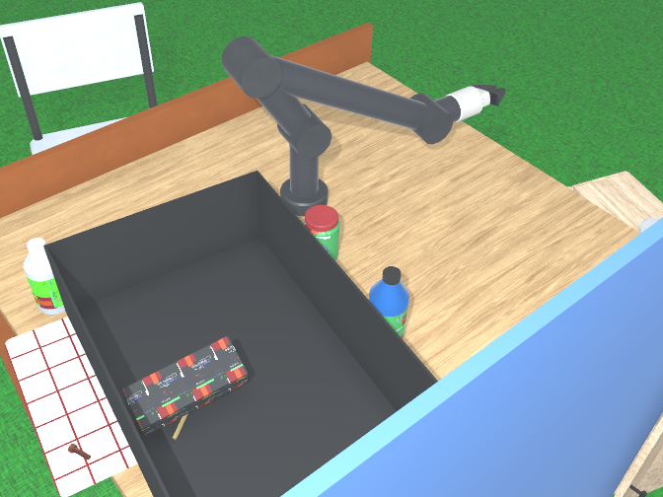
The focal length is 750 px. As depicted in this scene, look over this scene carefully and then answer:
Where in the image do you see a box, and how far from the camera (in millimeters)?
(185,386), 1157 millimeters

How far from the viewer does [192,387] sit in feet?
3.799

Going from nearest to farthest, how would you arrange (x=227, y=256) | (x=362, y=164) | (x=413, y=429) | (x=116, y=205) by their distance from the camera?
(x=413, y=429)
(x=227, y=256)
(x=116, y=205)
(x=362, y=164)

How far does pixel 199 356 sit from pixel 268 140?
710 mm

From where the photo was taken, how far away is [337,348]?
4.317ft

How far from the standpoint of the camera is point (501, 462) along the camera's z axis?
1.020 m

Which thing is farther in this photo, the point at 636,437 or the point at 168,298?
the point at 636,437

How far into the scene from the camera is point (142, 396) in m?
1.143

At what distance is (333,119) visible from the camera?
1.812 m

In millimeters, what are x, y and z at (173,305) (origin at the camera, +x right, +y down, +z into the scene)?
(-291, 104, 1376)

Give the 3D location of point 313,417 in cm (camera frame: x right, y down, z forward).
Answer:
(-3.0, 27.3, 121.5)

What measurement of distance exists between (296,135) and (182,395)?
1.783 ft

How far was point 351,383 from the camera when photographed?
126.5 cm

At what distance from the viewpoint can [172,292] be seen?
1398 mm

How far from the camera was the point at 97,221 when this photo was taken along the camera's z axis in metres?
1.535

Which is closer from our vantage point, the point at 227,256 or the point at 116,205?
the point at 227,256

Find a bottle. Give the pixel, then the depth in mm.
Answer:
[41, 278], 1290 mm

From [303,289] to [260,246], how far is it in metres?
0.151

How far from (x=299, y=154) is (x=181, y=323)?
1.282ft
